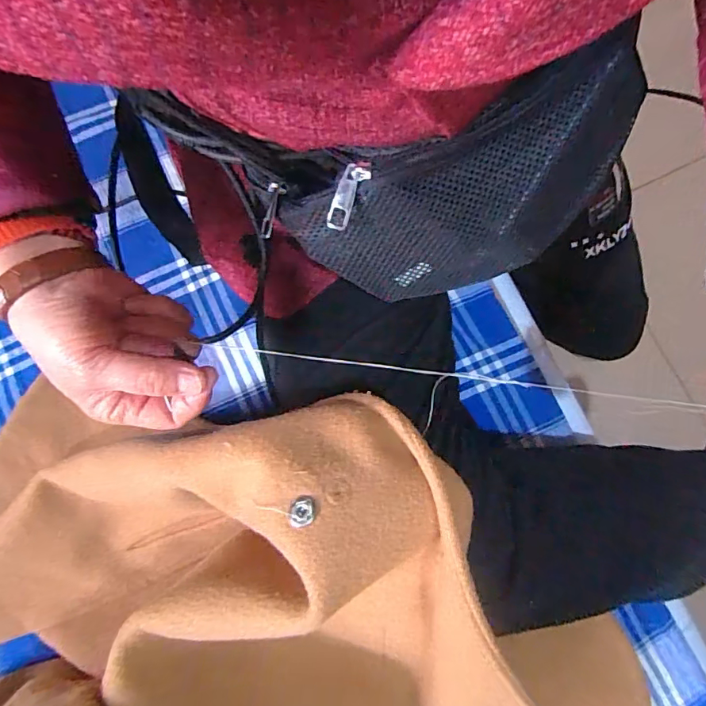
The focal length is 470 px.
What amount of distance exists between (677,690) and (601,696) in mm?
79

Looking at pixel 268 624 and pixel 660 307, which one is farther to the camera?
pixel 660 307

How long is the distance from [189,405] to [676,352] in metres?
0.550

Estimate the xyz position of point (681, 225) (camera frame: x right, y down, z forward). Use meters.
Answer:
(0.397, -0.154, 0.553)

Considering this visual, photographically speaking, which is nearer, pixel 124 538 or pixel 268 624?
pixel 268 624

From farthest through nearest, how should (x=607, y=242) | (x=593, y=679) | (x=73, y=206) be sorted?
(x=607, y=242), (x=593, y=679), (x=73, y=206)

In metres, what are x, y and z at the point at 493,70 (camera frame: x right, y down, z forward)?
(0.038, -0.077, 0.127)

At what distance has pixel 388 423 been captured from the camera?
0.818 ft

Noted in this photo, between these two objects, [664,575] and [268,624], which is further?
[664,575]

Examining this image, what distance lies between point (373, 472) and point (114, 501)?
26.5 centimetres

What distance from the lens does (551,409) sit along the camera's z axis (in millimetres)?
470

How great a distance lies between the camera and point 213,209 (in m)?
0.370

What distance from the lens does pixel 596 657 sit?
0.403 meters

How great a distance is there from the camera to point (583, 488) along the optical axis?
446 millimetres

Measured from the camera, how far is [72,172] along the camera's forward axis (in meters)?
0.297

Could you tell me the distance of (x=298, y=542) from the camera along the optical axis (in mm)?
221

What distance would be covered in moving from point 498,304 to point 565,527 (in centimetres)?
22.6

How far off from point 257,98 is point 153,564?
380 millimetres

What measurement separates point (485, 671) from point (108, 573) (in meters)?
0.332

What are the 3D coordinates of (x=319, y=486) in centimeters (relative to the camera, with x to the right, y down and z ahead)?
(-1.6, 6.5, 23.0)

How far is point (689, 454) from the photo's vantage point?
451mm

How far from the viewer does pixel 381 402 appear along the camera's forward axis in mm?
258

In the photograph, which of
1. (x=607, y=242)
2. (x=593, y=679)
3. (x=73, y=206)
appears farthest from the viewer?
(x=607, y=242)
